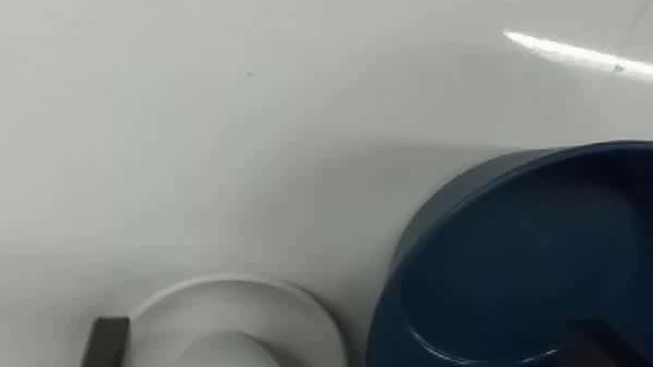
In this image, the depth of the saucer at pixel 301,324 is roughly 0.388 m.
Between the saucer at pixel 301,324 and the surface at 88,302, the distance is 0.105 m.
The surface at 624,37 has a depth from the camera of 0.371 m.
